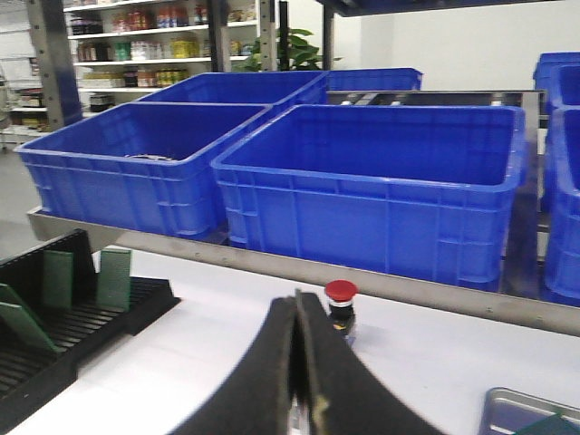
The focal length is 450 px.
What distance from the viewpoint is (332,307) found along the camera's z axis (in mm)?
519

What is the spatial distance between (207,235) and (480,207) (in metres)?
0.447

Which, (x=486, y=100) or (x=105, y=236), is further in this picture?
(x=486, y=100)

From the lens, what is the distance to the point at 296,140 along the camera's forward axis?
35.94 inches

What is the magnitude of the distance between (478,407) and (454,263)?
0.188 metres

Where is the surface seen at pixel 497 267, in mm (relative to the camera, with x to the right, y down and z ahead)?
(269, 78, 577)

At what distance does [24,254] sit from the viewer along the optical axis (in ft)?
2.003

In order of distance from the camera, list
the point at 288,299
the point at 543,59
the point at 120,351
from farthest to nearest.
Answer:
1. the point at 543,59
2. the point at 120,351
3. the point at 288,299

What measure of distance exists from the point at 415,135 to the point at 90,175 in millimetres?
598

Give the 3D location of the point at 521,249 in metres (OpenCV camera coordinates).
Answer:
(0.331, 0.060, 0.637)

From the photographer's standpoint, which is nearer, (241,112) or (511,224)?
(511,224)

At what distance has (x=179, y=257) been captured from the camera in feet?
2.598

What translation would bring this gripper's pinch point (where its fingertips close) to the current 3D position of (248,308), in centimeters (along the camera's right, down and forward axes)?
(-5.7, 11.0, 50.9)

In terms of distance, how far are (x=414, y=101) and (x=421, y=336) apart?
99.9cm

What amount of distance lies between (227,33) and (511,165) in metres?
1.199

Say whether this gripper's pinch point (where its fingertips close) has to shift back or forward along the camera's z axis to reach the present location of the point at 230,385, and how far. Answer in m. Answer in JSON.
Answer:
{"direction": "back", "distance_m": 0.042}

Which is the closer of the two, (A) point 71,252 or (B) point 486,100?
(A) point 71,252

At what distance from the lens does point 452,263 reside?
58.2 centimetres

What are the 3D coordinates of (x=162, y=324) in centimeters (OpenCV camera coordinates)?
(-16.7, 15.7, 60.1)

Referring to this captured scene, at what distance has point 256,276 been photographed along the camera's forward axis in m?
0.706

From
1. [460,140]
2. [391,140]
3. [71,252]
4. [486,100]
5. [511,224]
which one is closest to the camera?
[71,252]

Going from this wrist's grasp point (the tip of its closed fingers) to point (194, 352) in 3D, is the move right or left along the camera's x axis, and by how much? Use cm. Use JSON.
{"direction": "left", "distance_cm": 11.5}

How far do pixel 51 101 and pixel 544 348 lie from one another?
1.035 meters

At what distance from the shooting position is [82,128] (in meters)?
1.008

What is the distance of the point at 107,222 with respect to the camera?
861 millimetres

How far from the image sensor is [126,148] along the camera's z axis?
3.672 feet

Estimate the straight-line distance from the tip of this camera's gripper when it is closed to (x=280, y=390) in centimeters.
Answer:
4.4
